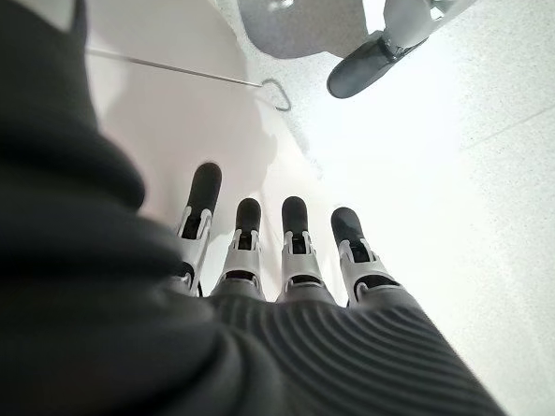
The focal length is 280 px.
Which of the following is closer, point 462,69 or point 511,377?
point 462,69

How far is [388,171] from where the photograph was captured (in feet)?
1.868

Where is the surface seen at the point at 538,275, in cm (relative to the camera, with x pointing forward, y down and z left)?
(60.2, 13.5, -51.8)

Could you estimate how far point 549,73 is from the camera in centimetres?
46.6

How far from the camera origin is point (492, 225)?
58.5 cm

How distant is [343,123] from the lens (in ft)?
1.805

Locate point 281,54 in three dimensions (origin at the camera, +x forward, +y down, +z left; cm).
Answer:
(52.3, -28.4, -0.5)

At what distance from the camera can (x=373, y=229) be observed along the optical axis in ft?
2.024

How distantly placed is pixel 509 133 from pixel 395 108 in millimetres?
191

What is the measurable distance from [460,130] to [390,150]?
11.5 centimetres

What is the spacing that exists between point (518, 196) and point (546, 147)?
9.4 centimetres

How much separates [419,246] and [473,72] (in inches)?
13.00

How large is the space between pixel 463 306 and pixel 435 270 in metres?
0.109

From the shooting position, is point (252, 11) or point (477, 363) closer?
point (252, 11)

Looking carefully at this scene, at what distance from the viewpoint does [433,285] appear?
646 mm

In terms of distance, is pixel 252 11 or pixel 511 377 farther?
pixel 511 377

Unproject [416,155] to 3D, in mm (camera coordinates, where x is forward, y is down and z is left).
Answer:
(554, -98, -256)

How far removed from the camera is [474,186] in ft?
1.850

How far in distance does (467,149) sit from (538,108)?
111mm

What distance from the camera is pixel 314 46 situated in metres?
0.514

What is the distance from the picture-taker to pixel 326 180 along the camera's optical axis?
59.4 cm
